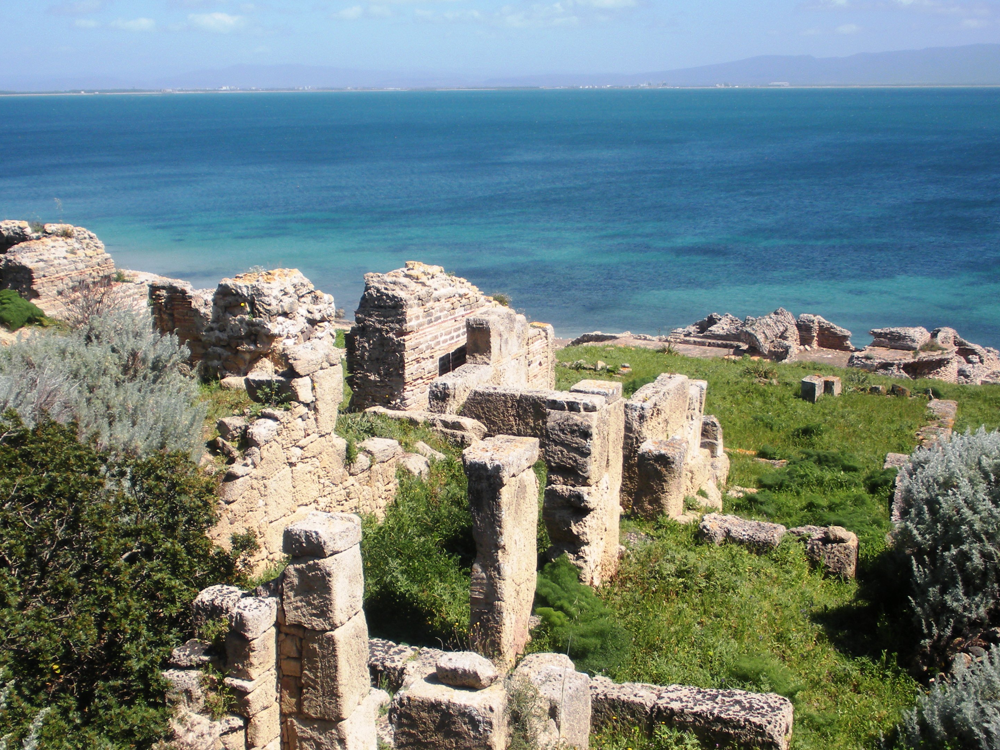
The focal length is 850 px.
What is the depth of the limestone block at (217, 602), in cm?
591.4
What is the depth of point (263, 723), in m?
5.809
